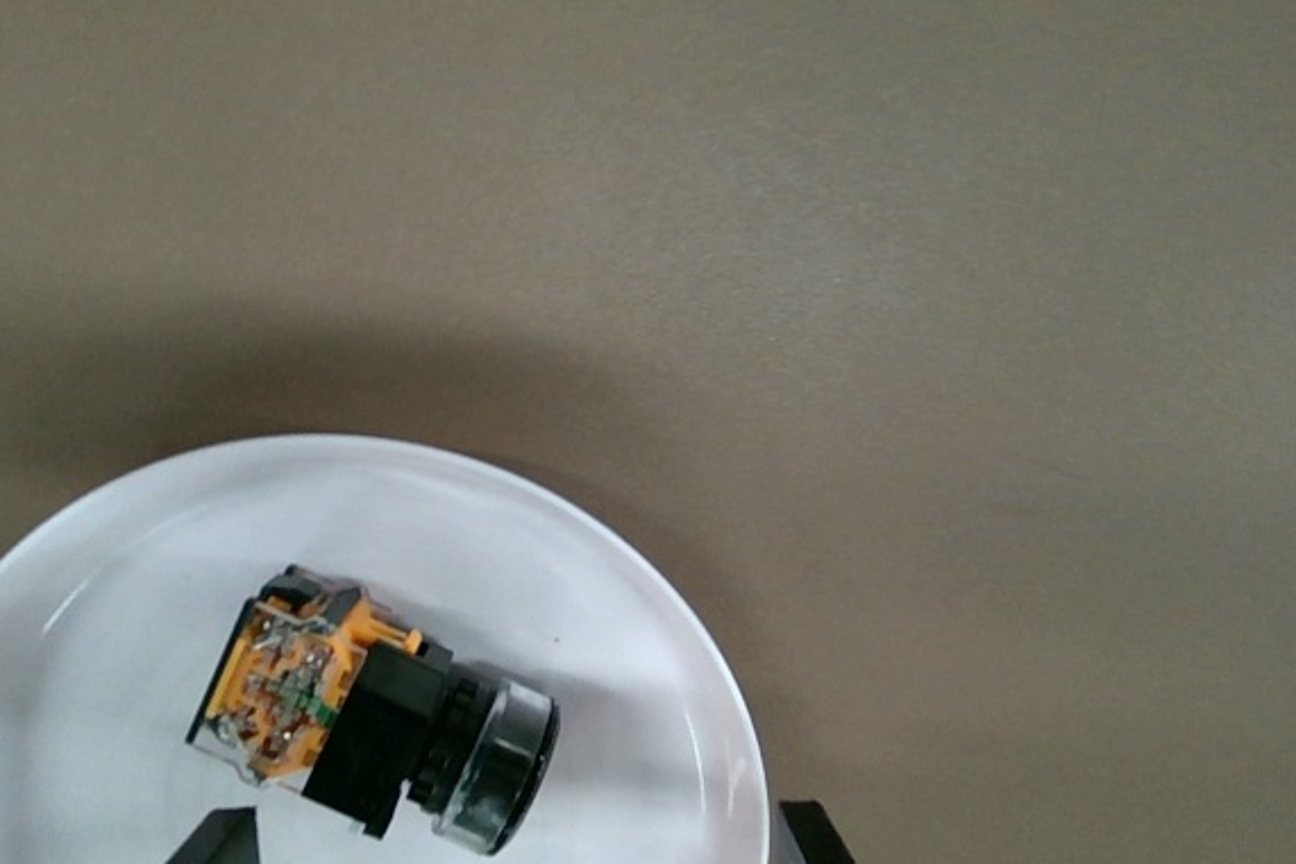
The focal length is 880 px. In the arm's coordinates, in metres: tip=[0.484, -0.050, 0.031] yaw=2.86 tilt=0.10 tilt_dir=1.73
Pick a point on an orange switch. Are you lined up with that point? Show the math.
Orange switch: at (368, 713)
Where the gripper would land: (517, 804)
Error right in the picture ≈ -0.028 m
Error up in the picture ≈ 0.018 m
Picture right, in the arm's axes = (cos(yaw), sin(yaw)) = (cos(2.86), sin(2.86)) = (-0.961, 0.278)
Picture up, in the arm's axes = (-sin(yaw), cos(yaw)) = (-0.278, -0.961)
Move = error right × picture right + error up × picture up = -0.028 × (-0.961, 0.278) + 0.018 × (-0.278, -0.961) = (0.022, -0.025) m
New position = tip + move = (0.484, -0.050) + (0.022, -0.025) = (0.506, -0.075) m
Distance to move = √(0.022² + (-0.025)²) = 0.033 m
Lined up (within 0.02 m)? 0.033 ≥ 0.02, so no
